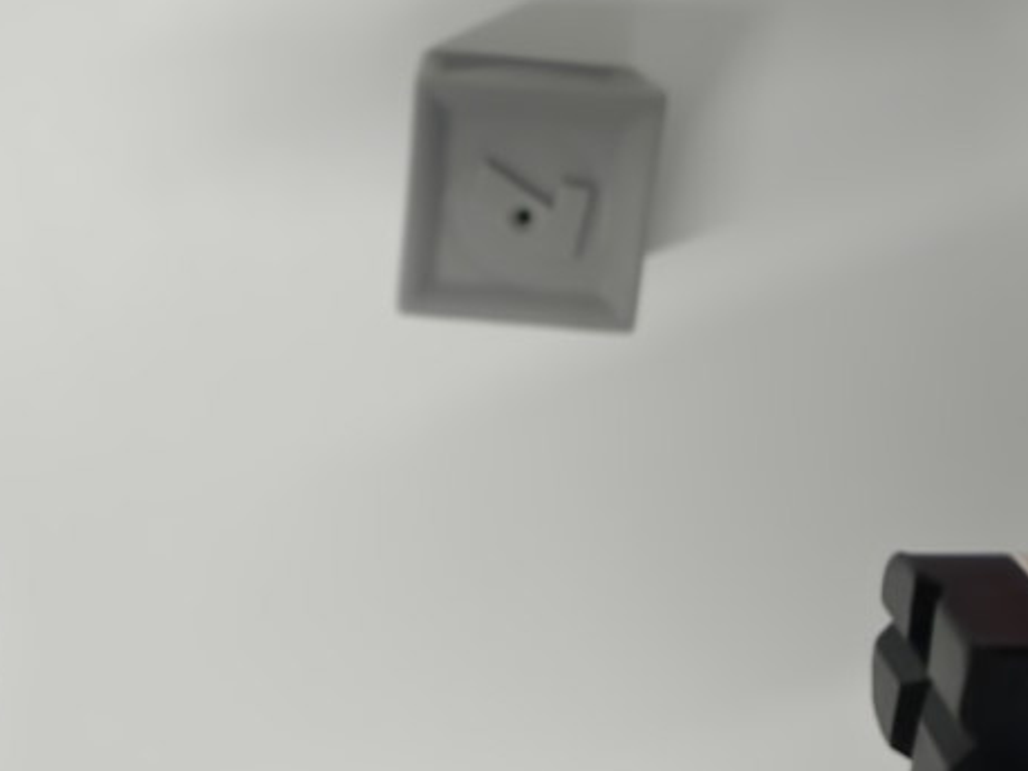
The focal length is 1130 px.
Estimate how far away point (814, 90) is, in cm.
28.9
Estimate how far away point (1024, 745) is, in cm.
8.9
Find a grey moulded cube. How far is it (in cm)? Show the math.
Pixel: (536, 151)
Endpoints: (411, 179), (650, 199)
Span in pixels = sqrt((650 - 411)^2 + (199 - 179)^2) = 240 px
Actual span: about 5.2 cm
Depth = focal length * actual span / span in pixels = 1130 * 5.2 / 240 = 24.5 cm
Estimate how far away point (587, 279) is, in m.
0.252
